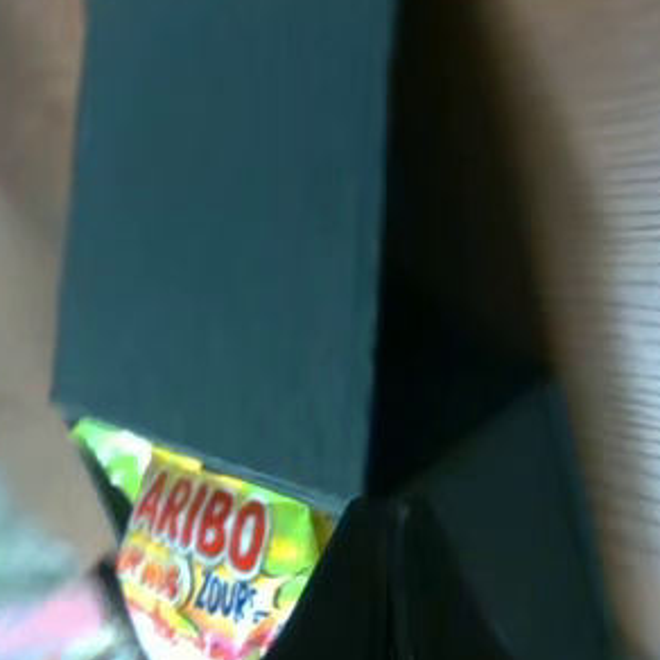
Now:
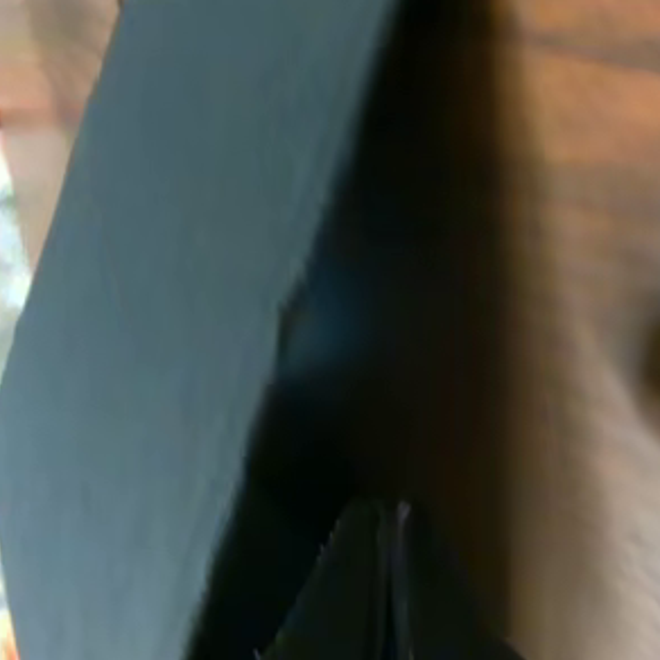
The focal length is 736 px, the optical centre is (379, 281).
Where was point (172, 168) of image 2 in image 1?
[217, 85]
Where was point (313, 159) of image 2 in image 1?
[355, 13]
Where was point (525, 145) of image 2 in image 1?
out of view
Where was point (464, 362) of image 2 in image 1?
[466, 134]
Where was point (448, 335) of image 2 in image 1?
[451, 122]
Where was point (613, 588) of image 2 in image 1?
[594, 216]
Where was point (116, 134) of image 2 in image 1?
[133, 99]
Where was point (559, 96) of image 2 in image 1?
out of view
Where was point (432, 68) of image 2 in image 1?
out of view
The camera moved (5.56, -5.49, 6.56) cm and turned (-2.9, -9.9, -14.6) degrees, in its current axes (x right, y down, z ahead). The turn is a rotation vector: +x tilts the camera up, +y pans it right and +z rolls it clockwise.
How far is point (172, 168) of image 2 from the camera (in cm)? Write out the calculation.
Match in image 1: (217, 85)
Lens distortion: small
Without the rotation = (217, 85) rotated by (2.9, 9.9, 14.6) degrees = (403, 30)
Disparity in x = 403 - 172 = 231 px
Pixels from centre = 403 - 379 = 24 px
Depth = (focal length * move right - pixels from centre * move ahead) / disparity = (736 * 5.56 - 24 * 6.56) / 231 = (4092.16 - 157.44) / 231 = 3934.72 / 231 = 17.0 cm
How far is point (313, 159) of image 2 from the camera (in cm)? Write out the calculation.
Match in image 1: (355, 13)
Lens distortion: small
Without the rotation = (355, 13) rotated by (2.9, 9.9, 14.6) degrees = (559, -16)
Disparity in x = 559 - 313 = 246 px
Pixels from centre = 559 - 379 = 180 px
Depth = (focal length * move right - pixels from centre * move ahead) / disparity = (736 * 5.56 - 180 * 6.56) / 246 = (4092.16 - 1180.8) / 246 = 2911.36 / 246 = 11.8 cm
